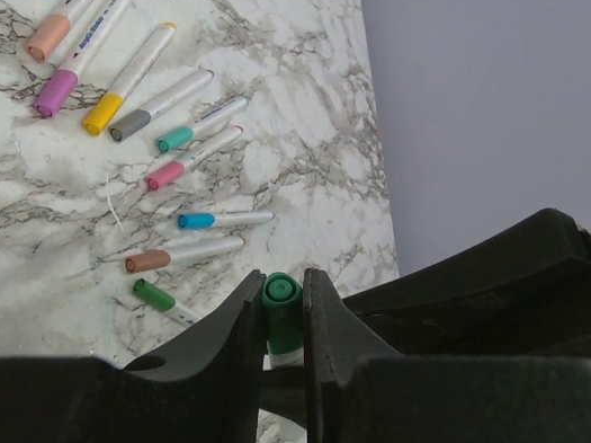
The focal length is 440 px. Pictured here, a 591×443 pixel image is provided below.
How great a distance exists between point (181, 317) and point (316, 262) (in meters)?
0.233

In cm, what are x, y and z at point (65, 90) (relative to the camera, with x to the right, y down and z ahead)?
(-13.6, -7.8, 26.4)

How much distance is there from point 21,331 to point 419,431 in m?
0.265

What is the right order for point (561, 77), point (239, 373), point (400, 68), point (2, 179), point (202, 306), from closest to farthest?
point (239, 373), point (2, 179), point (202, 306), point (561, 77), point (400, 68)

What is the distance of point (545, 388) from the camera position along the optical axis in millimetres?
32

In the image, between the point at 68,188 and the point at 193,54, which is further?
the point at 193,54

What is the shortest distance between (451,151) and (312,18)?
0.332 metres

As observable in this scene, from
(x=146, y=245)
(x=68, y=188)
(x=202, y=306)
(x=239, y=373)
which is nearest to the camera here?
(x=239, y=373)

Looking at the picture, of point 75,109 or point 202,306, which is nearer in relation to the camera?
point 75,109

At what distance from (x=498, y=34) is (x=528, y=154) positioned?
0.660 feet

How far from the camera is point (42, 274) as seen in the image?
0.826 feet

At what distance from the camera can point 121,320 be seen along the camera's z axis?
0.293 metres

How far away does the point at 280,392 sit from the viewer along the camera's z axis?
15.3 centimetres

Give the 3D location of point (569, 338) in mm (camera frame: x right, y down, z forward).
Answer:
(81, 35, 128)

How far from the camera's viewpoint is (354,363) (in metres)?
0.072

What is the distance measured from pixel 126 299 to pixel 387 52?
0.670 metres

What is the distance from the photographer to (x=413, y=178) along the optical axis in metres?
0.791

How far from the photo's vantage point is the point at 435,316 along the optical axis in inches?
5.88

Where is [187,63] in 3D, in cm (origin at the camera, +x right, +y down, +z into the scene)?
(-9.1, -13.3, 37.3)

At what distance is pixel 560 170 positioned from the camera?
2.232 ft

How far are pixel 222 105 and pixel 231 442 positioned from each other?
361 mm

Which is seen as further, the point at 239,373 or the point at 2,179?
the point at 2,179

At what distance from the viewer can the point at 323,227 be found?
55.7cm
